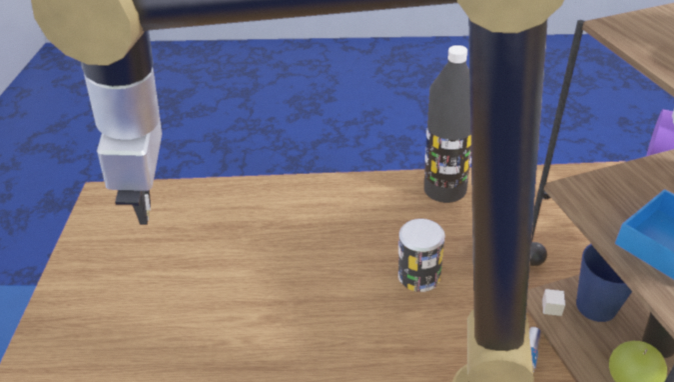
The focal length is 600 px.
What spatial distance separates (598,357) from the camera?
909 mm

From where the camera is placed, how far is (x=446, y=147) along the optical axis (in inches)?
43.47

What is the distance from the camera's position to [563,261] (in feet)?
3.492

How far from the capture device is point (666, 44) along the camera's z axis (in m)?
0.638

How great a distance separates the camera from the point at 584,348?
3.024 feet

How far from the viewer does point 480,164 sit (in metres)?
0.559

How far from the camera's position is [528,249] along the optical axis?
24.81 inches

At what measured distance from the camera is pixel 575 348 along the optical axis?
3.027 feet

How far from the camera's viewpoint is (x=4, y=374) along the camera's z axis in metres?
0.952
